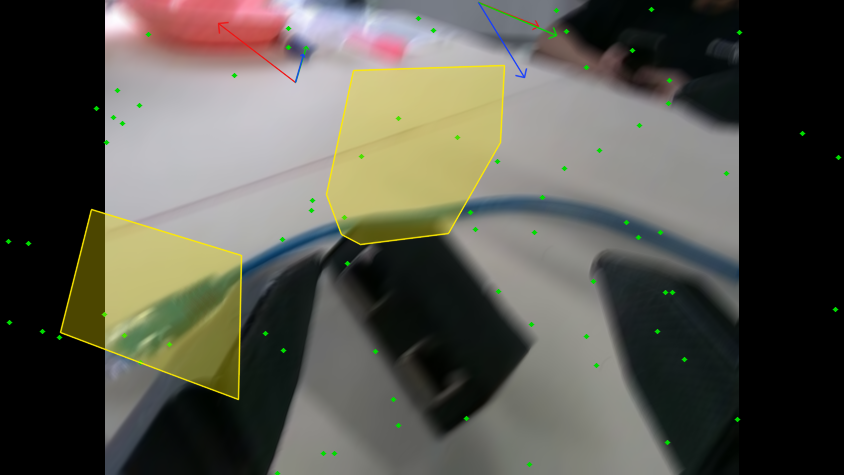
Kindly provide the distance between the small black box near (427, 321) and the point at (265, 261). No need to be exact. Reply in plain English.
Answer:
Approximately 0.09 meters.
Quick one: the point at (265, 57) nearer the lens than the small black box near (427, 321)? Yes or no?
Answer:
No.
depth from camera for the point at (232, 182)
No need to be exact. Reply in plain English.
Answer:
0.20 meters.
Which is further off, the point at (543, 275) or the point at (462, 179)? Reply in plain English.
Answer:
It's the point at (462, 179).
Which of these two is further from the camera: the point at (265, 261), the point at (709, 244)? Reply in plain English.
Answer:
The point at (709, 244) lies farther out.
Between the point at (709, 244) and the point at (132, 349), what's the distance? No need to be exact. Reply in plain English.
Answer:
That's roughly 0.31 meters.
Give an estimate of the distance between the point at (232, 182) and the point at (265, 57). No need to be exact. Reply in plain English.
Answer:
Looks like 0.27 meters.
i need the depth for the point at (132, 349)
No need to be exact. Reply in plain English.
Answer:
Looks like 0.11 meters.
